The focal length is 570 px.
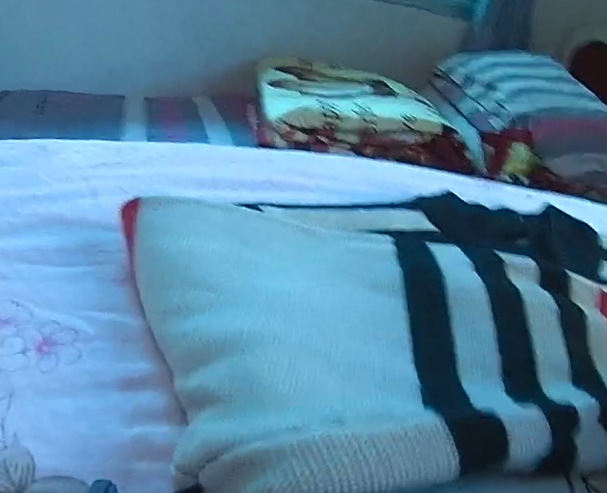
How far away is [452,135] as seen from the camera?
1.30m

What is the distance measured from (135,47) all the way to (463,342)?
5.518ft

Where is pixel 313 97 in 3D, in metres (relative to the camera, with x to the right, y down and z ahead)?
(0.033, -0.357, 1.339)

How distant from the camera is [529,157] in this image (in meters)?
1.37

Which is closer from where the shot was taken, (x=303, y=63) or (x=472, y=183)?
(x=472, y=183)

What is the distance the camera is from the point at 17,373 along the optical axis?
0.596 ft

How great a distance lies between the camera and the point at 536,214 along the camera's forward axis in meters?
0.42

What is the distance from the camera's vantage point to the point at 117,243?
27.8 cm

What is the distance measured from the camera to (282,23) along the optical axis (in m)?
1.75

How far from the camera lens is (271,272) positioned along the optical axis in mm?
225

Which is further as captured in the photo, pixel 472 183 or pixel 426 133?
pixel 426 133

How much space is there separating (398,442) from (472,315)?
3.69 inches

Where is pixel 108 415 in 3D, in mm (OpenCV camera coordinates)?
(-64, 55, 174)

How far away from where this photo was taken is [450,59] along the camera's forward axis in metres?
1.80

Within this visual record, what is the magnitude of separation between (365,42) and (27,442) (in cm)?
186.0

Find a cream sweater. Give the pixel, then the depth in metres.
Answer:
[300, 364], 0.181 metres

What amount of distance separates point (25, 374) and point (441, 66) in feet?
6.08

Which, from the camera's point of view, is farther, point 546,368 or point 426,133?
point 426,133
